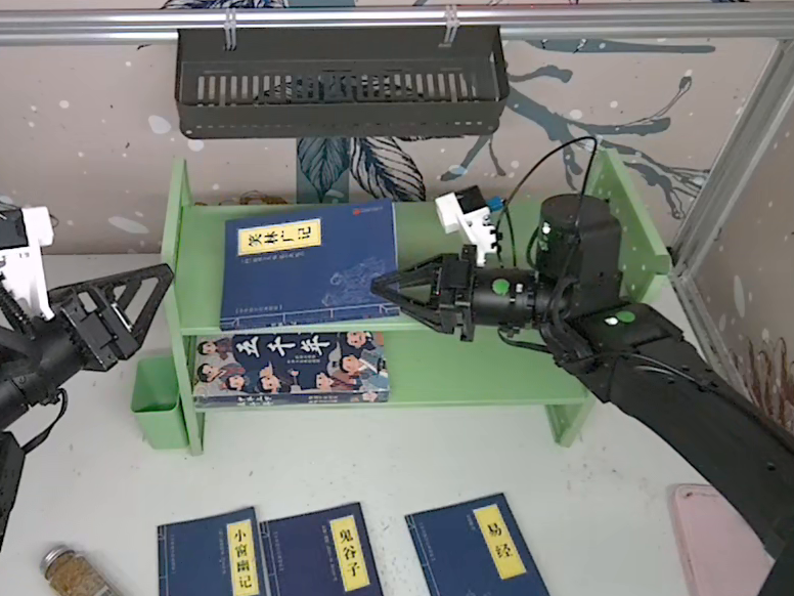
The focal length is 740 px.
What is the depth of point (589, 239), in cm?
61.0
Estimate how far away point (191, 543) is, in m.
0.911
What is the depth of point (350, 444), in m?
0.998
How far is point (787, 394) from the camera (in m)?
1.015
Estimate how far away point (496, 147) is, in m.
1.118
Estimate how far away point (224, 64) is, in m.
0.935
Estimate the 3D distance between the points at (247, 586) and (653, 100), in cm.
86.4
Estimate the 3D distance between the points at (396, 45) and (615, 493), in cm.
63.9
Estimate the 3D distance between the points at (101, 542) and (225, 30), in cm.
64.9
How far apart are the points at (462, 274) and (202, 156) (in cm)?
57.1
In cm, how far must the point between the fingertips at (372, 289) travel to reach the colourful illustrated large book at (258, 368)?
21.6
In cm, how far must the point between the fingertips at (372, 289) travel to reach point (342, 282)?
3.3
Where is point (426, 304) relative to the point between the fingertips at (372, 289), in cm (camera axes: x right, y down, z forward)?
4.6, 1.7, -4.4
